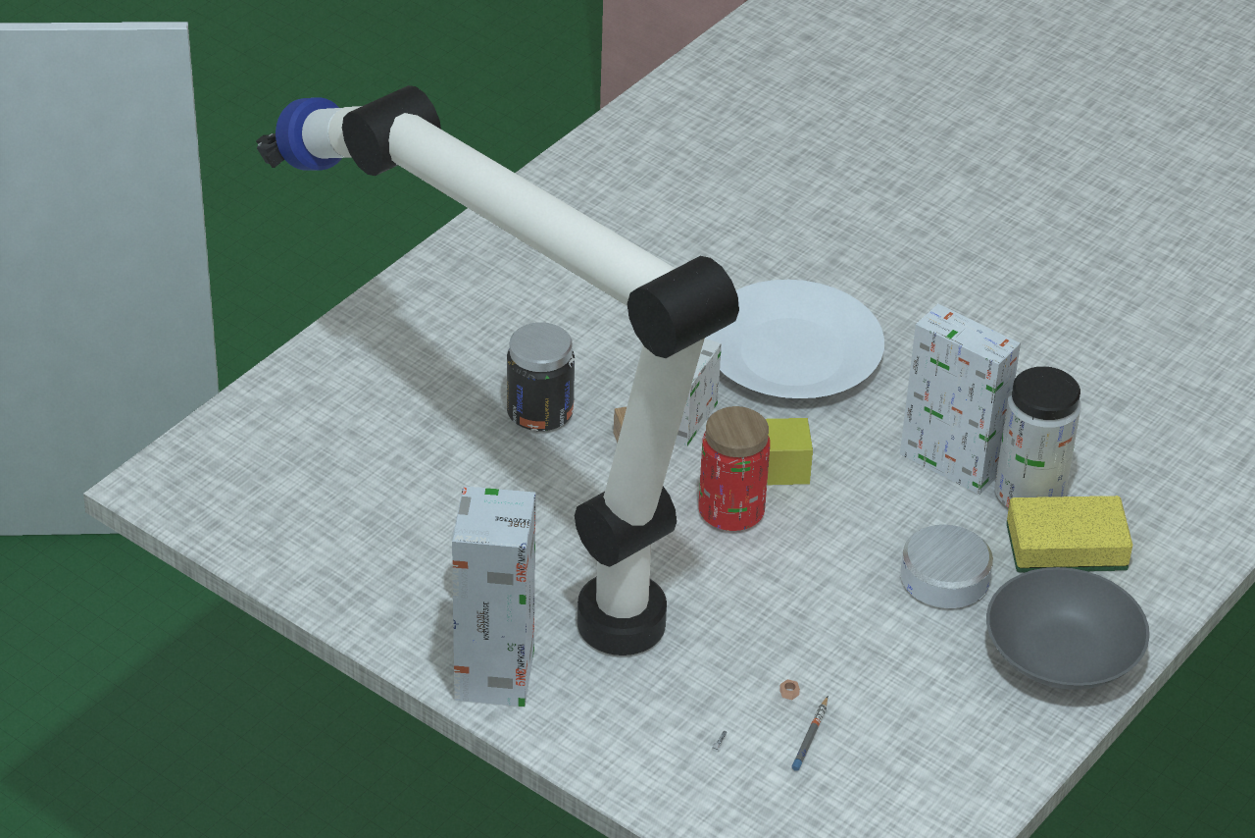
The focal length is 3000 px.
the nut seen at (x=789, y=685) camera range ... 9.0 ft
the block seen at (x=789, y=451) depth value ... 9.6 ft
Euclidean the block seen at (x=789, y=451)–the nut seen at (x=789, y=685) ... 0.9 ft
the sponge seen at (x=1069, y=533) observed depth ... 9.4 ft
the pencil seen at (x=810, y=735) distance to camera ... 8.8 ft
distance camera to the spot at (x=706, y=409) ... 9.8 ft
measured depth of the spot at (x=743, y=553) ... 9.4 ft
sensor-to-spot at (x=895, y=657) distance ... 9.1 ft
